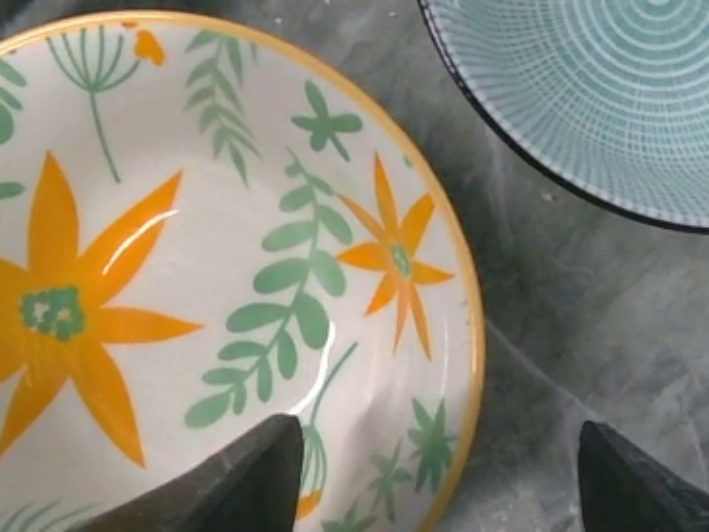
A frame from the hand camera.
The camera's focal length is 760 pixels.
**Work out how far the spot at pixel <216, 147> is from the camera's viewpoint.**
6.7 inches or so.

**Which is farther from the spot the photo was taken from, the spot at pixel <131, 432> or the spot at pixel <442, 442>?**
I think the spot at pixel <131, 432>.

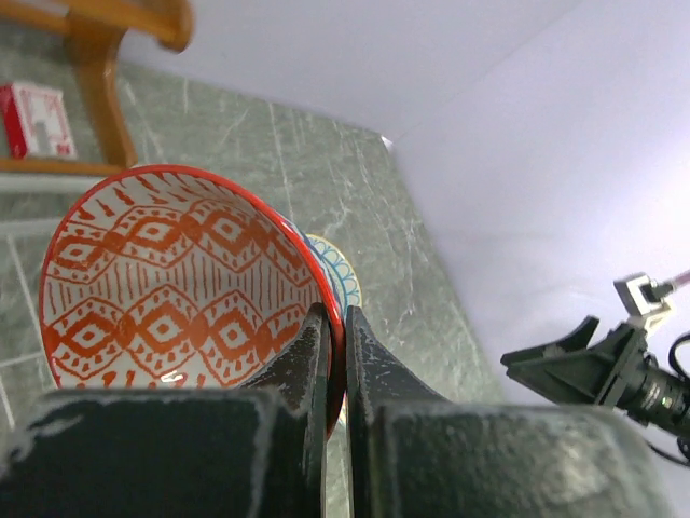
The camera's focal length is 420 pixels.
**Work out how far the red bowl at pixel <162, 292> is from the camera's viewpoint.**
6.4 inches or so.

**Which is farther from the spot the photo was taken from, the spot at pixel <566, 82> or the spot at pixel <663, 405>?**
I think the spot at pixel <566, 82>.

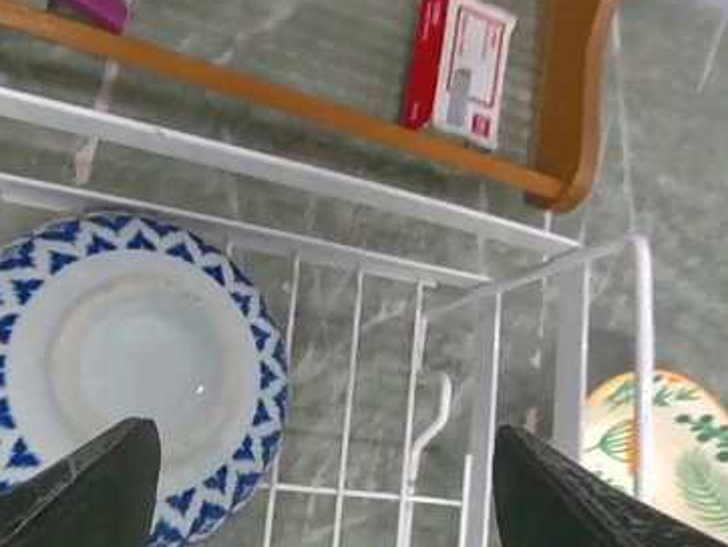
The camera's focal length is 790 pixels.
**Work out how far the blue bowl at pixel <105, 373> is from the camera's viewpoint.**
7.8 inches or so.

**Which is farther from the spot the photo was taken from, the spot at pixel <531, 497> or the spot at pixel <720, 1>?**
I think the spot at pixel <720, 1>.

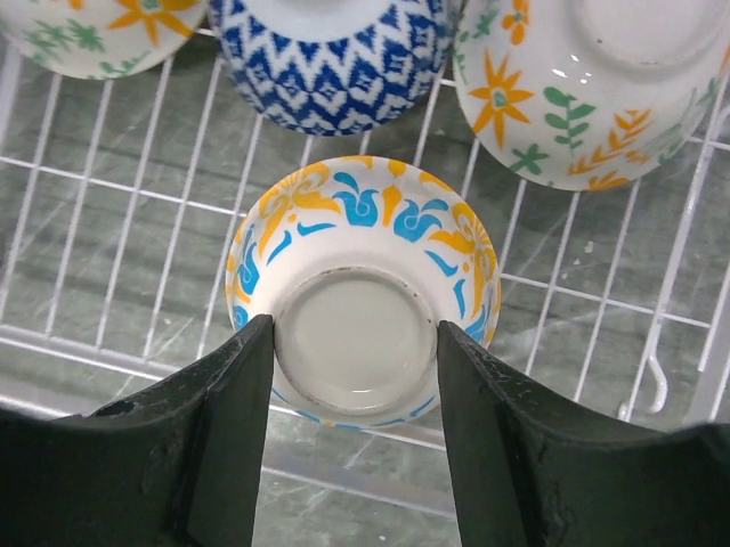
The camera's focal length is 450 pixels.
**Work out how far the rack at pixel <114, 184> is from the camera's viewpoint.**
10.4 inches or so.

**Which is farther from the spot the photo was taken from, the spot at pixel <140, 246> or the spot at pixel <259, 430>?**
I think the spot at pixel <140, 246>.

